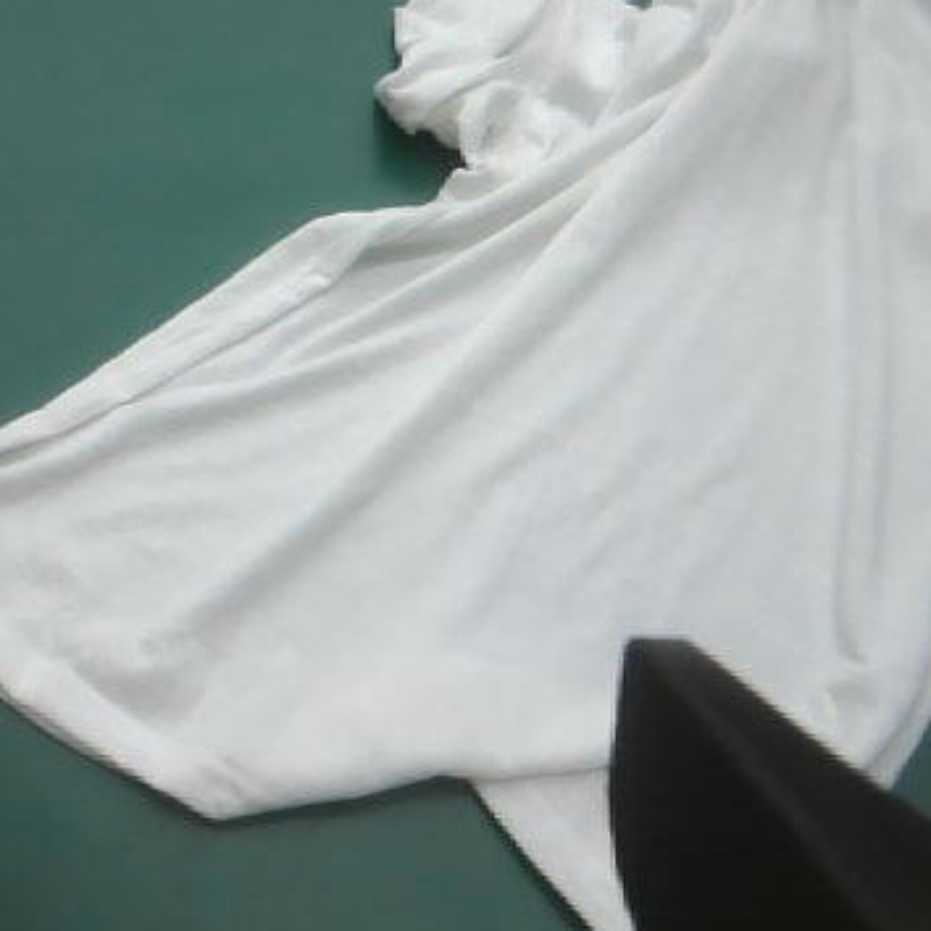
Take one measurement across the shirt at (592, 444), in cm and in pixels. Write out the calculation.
True size: about 31.7 cm
Opposite edges: (383, 209), (893, 780)
Size in pixels = sqrt((893 - 383)^2 + (780 - 209)^2) = 766 px
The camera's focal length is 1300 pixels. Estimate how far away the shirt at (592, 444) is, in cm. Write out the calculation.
Depth = focal length * true size / size in pixels = 1300 * 31.7 / 766 = 53.8 cm
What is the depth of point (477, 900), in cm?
46.0
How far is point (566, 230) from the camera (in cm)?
61.3
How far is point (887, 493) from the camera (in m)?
0.54
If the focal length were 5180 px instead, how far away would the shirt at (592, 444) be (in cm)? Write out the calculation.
Depth = focal length * true size / size in pixels = 5180 * 31.7 / 766 = 214.4 cm
